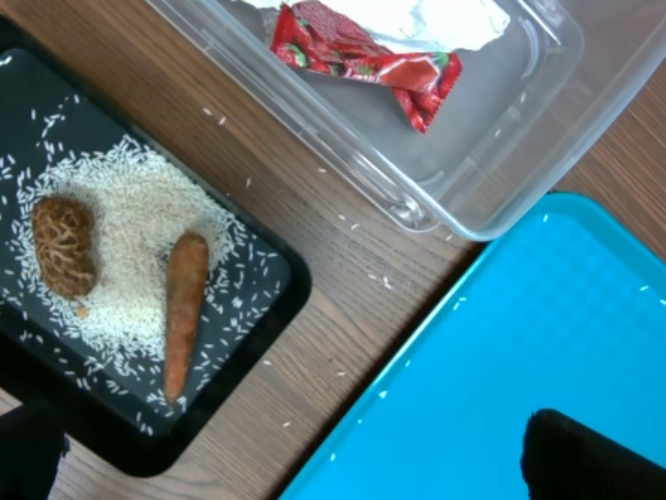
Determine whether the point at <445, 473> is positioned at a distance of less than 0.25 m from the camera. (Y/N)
N
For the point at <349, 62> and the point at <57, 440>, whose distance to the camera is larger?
The point at <349, 62>
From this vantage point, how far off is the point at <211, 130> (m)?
0.332 m
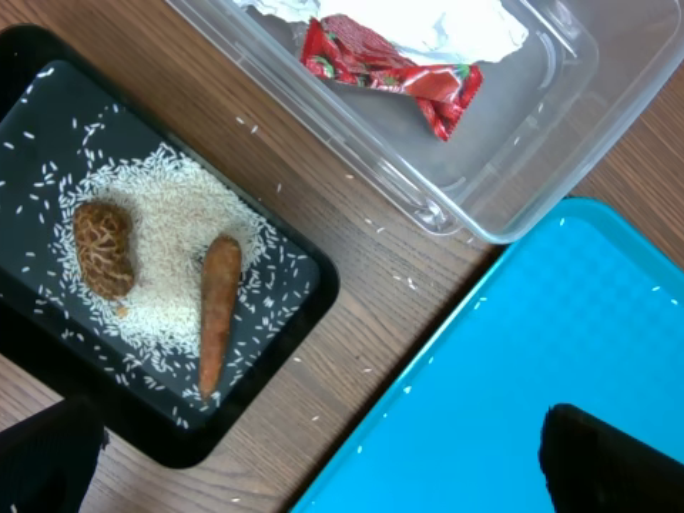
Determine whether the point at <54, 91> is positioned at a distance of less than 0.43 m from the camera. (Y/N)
Y
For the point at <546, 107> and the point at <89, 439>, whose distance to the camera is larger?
The point at <546, 107>
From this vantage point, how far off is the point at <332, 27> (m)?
0.269 m
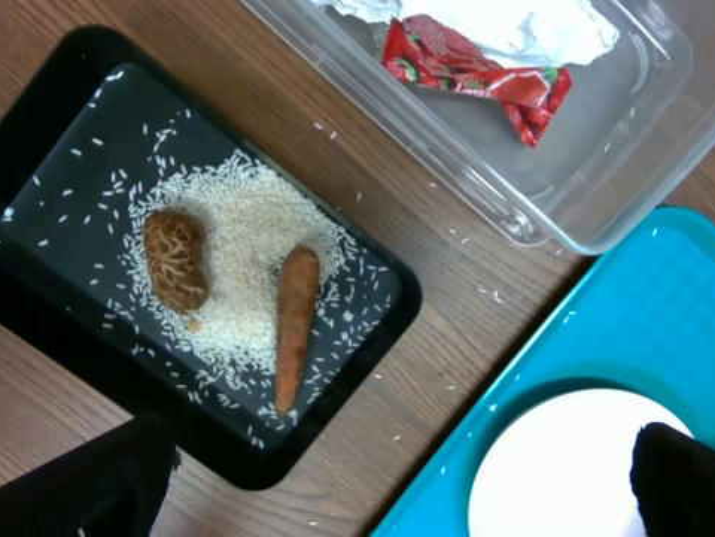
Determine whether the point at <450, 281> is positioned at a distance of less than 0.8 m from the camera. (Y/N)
Y
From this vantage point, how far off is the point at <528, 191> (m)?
0.339 m
